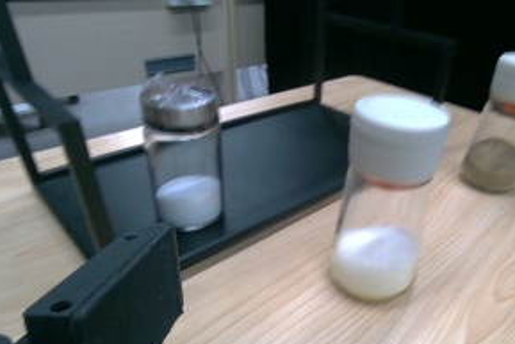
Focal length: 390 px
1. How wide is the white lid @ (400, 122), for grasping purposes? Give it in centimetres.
The white lid @ (400, 122): about 5.2 cm.
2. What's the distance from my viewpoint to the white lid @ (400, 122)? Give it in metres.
Roughly 0.208 m from the viewpoint.
